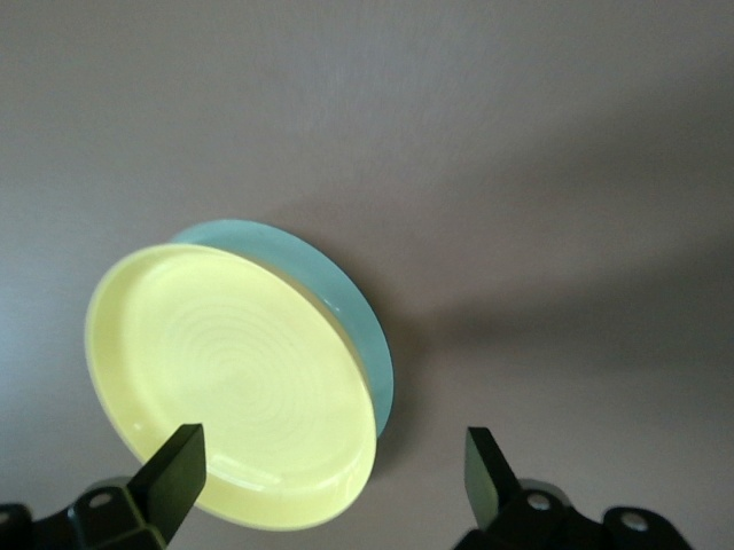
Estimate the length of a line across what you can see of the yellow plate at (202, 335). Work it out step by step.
Real size ~ 18.9 cm
Edge pixels: (102, 278), (363, 485)
Apparent size = sqrt((363 - 102)**2 + (485 - 278)**2) = 333 px
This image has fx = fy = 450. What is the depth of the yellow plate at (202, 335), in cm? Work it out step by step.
Distance = focal length * real size / apparent size = 450 * 18.9 / 333 = 25.5 cm
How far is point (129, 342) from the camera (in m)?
0.29
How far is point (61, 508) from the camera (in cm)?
43.2
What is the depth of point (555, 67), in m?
0.18
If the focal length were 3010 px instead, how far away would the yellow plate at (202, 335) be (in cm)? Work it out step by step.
Distance = focal length * real size / apparent size = 3010 * 18.9 / 333 = 170.8 cm
